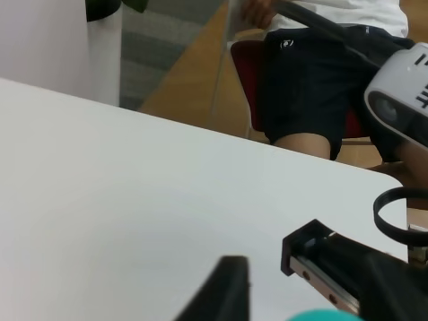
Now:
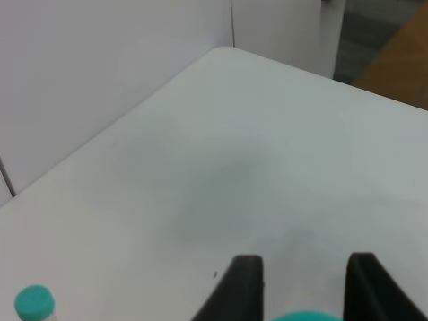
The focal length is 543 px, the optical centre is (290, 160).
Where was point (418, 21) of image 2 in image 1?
[203, 42]
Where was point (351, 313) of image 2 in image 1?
on the gripper
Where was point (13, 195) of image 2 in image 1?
out of view
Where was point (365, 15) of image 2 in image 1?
[149, 36]
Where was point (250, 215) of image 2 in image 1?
out of view
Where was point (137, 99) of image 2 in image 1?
out of view
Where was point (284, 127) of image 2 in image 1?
[34, 155]
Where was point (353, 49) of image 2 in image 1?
[139, 71]
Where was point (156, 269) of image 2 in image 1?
out of view
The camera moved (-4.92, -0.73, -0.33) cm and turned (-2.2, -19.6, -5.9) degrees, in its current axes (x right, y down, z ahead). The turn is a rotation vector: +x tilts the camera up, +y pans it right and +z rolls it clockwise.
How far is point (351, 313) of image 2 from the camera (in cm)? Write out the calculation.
Same point in image 1: it moves with the camera, so can't triangulate
Depth by eye: about 9.4 cm
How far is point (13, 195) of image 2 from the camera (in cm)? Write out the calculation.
Same point in image 1: out of view, so can't triangulate
Depth by eye: about 54.7 cm
